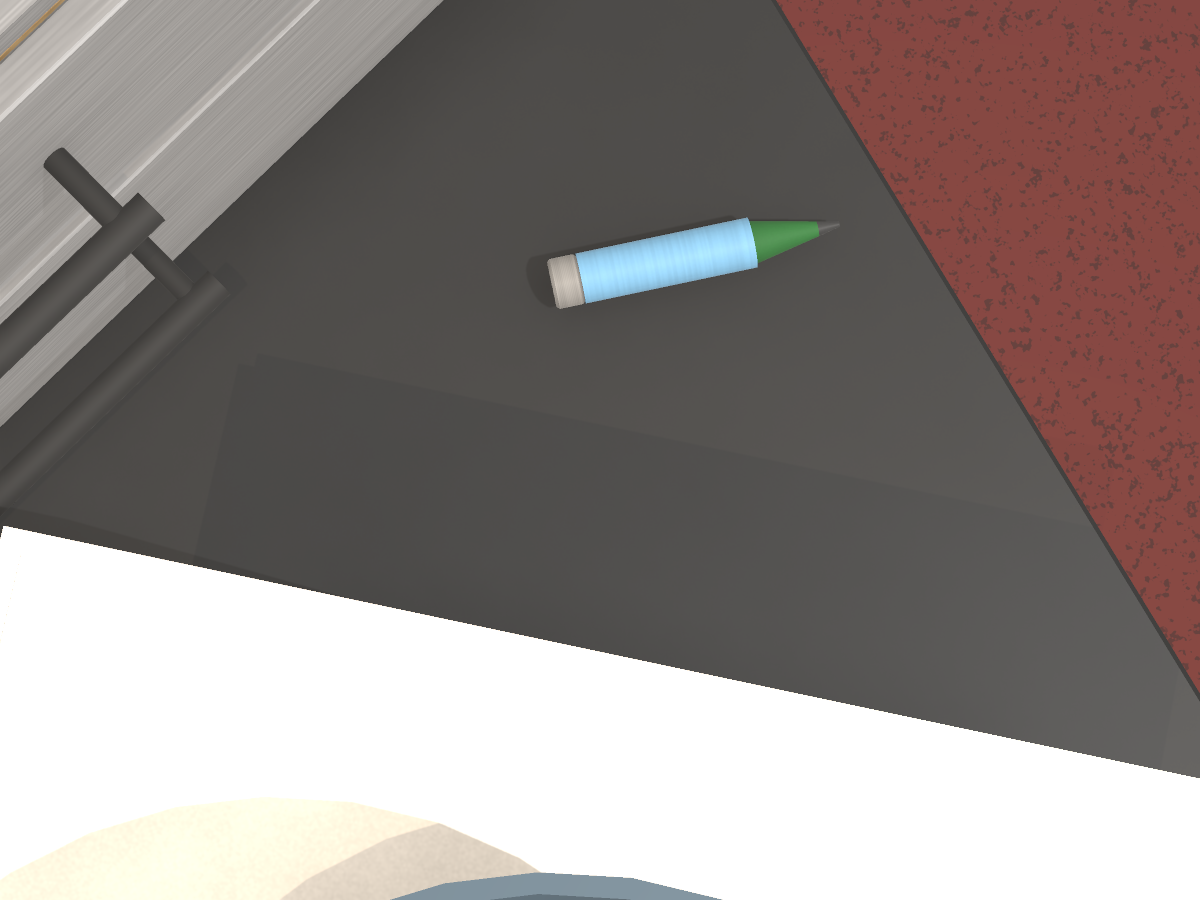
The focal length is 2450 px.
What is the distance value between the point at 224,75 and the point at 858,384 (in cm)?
25.2

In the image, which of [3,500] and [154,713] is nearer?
[154,713]

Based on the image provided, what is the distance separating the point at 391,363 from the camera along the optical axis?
2.869 ft

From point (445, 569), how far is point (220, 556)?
80 millimetres

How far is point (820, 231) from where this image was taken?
0.867 meters

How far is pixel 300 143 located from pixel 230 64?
13.0 centimetres

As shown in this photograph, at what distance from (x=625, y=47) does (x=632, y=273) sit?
0.088 meters

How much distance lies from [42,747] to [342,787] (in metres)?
0.048

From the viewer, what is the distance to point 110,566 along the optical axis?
1.296 ft

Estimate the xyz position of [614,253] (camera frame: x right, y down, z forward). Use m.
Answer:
(0.005, -0.069, 0.862)

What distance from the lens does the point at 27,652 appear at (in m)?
0.394

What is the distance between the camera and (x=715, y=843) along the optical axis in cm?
38.9

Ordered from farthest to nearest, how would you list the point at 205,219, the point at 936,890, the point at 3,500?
the point at 205,219
the point at 3,500
the point at 936,890

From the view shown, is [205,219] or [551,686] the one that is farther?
[205,219]

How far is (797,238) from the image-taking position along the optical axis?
0.866m

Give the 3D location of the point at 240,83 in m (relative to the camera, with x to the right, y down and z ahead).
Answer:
(-0.114, -0.116, 0.775)

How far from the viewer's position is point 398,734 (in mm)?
392

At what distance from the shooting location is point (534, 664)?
0.393m

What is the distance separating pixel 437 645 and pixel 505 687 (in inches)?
0.50

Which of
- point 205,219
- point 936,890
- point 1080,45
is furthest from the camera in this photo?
point 1080,45

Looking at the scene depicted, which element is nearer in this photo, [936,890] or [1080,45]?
[936,890]

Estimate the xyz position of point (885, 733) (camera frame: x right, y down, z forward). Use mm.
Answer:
(46, 45, 391)

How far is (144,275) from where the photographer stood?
33.63 inches
